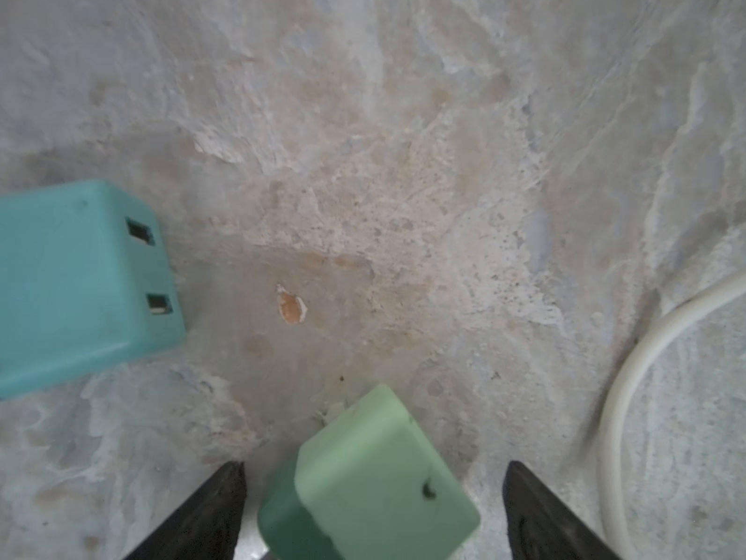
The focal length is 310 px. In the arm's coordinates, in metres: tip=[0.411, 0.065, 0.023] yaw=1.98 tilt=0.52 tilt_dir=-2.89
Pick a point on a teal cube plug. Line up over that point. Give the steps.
Teal cube plug: pixel (55, 289)
Going straight down, the gripper lands at: (361, 481)
Gap right in the picture ≈ -0.069 m
Gap up in the picture ≈ 0.052 m
Picture right, in the arm's axes = (cos(yaw), sin(yaw)) = (cos(1.98), sin(1.98)) = (-0.398, 0.917)
Picture up, in the arm's axes = (-sin(yaw), cos(yaw)) = (-0.917, -0.398)
Move = gap right · picture right + gap up · picture up = -0.069 · (-0.398, 0.917) + 0.052 · (-0.917, -0.398) = (-0.020, -0.084) m
Target = tip + move = (0.411, 0.065) + (-0.020, -0.084) = (0.391, -0.019) m
Distance to move = √((-0.020)² + (-0.084)²) = 0.086 m
Lined up to begin with (within 0.02 m)? 0.086 ≥ 0.02, so no
